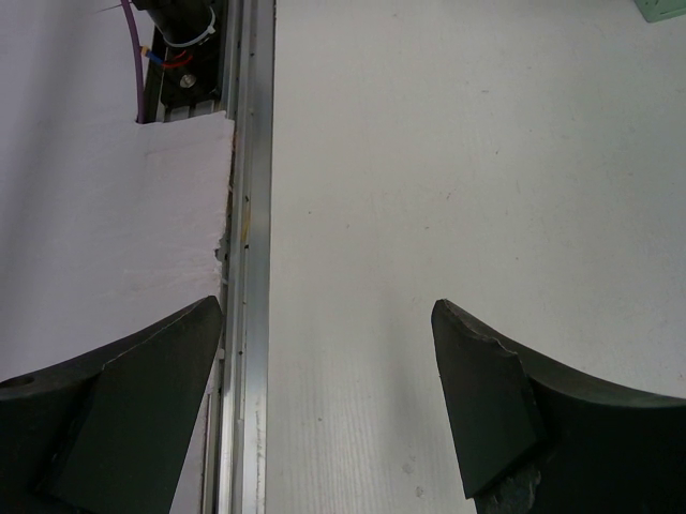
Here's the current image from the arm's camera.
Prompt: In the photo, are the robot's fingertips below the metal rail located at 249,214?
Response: Yes.

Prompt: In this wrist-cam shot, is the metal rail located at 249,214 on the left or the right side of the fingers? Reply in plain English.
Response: Aligning the TCP with the metal rail located at 249,214 requires a shift to the left.

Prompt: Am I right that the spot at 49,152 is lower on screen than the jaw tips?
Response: No.

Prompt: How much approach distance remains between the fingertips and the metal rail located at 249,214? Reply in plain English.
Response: To be level with the metal rail located at 249,214, the gripper must still advance 8.0 in.

